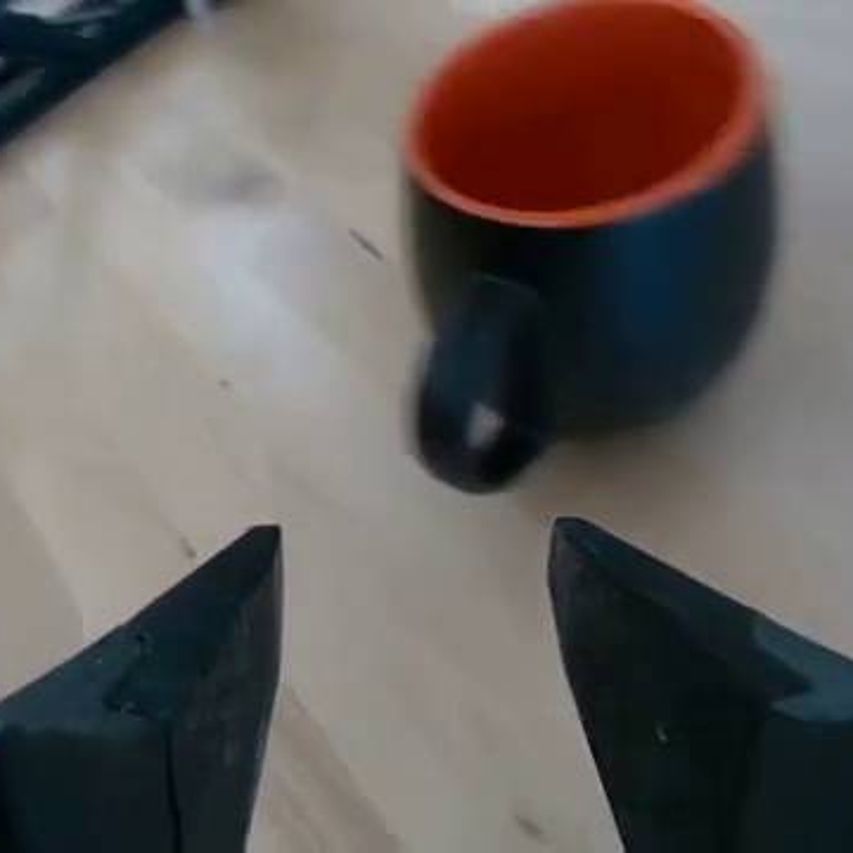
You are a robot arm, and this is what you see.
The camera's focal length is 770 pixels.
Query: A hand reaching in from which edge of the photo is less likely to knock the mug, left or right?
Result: left
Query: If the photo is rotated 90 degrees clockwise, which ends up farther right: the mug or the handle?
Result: the mug
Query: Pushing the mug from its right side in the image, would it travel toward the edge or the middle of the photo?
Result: the middle
